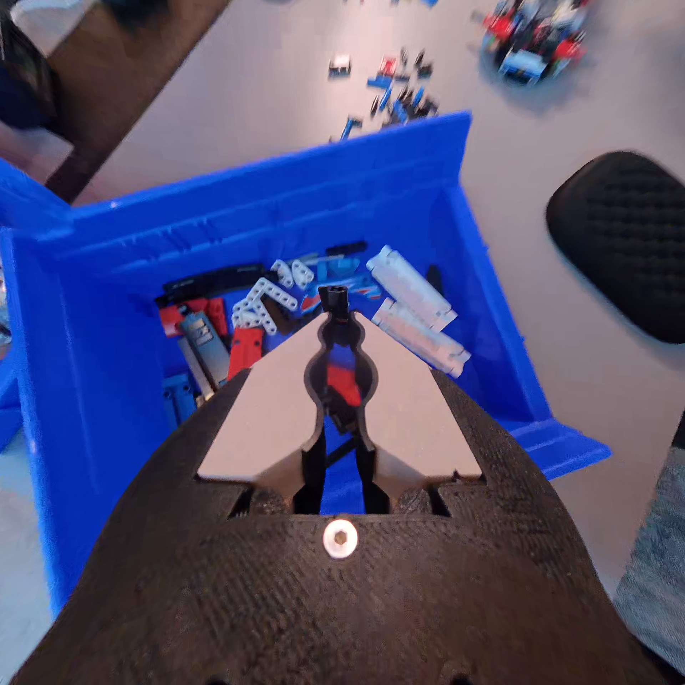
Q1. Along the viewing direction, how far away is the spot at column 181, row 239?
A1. ~200 mm

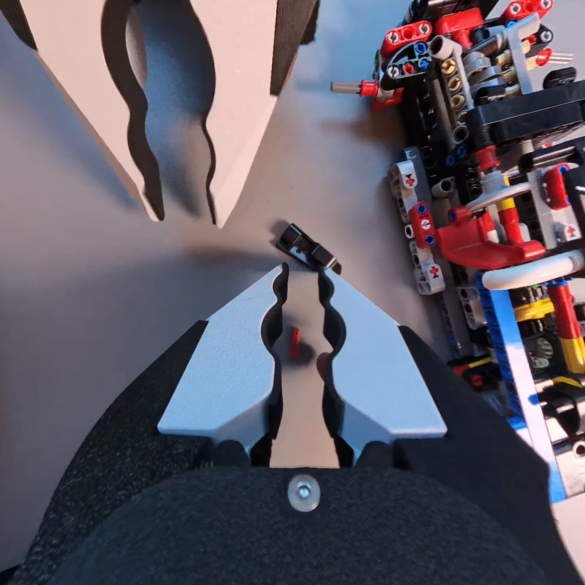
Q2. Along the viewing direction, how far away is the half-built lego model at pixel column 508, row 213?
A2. ~133 mm

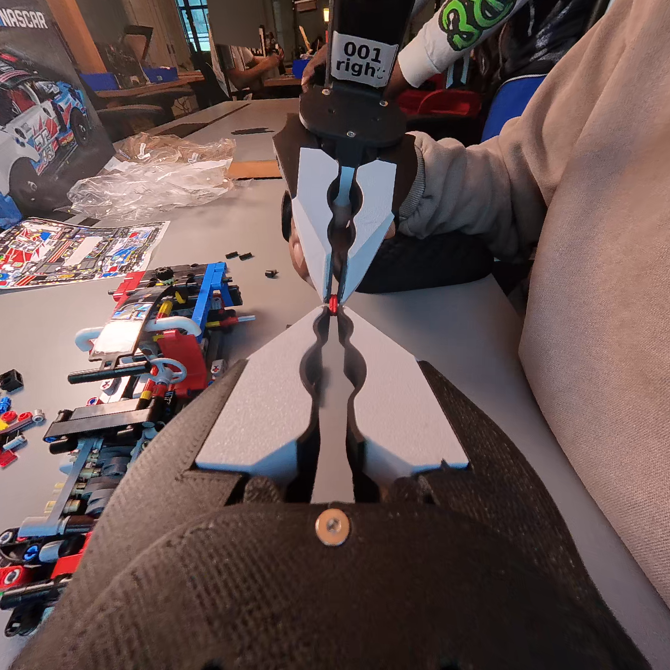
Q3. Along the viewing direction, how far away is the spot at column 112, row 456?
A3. ~153 mm

